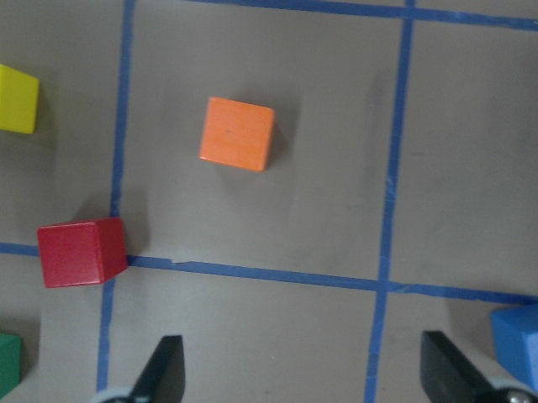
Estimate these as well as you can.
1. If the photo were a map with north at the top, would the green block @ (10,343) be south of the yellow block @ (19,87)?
yes
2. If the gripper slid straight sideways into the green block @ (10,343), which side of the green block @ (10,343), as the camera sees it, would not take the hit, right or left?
left
